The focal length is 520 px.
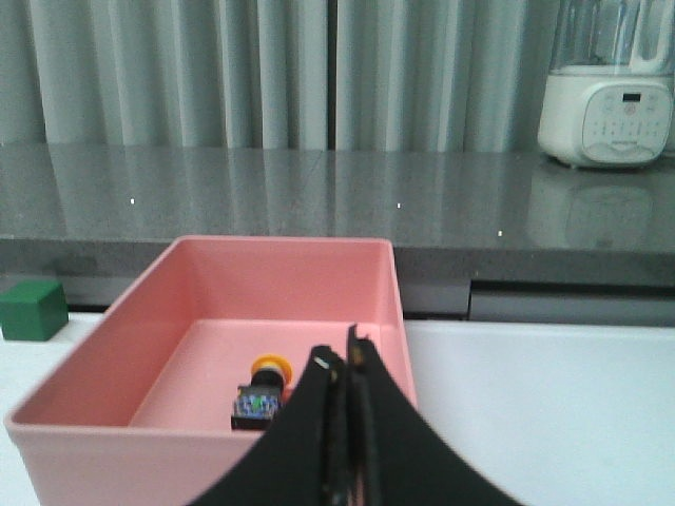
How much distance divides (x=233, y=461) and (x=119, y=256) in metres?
0.375

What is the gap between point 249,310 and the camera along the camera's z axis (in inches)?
23.64

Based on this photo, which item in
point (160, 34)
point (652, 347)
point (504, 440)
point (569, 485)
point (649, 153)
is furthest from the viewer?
point (160, 34)

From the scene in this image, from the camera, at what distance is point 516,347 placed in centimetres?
56.3

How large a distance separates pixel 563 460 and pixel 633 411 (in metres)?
0.104

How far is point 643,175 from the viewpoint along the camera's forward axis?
3.072 ft

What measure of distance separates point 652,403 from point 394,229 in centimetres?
31.6

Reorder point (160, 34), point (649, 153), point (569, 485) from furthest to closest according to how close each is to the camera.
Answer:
point (160, 34) → point (649, 153) → point (569, 485)

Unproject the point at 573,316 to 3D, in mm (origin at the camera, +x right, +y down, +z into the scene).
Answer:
(279, 89, 610)

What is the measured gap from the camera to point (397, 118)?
1.147 metres

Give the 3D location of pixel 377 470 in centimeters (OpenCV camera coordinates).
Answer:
(0.6, 3.0, 6.8)

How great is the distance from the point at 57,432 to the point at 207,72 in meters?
1.007

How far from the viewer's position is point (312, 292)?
590mm

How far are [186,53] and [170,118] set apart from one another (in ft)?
0.538

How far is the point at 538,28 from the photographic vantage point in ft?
3.645

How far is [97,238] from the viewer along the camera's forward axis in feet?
1.962

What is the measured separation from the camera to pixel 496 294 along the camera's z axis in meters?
0.610

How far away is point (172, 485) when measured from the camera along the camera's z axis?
12.04 inches

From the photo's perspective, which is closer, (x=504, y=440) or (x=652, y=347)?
(x=504, y=440)

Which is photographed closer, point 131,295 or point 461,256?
point 131,295

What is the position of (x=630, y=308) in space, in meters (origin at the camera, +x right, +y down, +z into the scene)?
(0.340, 0.078, 0.603)

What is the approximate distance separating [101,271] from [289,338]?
238 mm

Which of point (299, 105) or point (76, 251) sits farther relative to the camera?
point (299, 105)
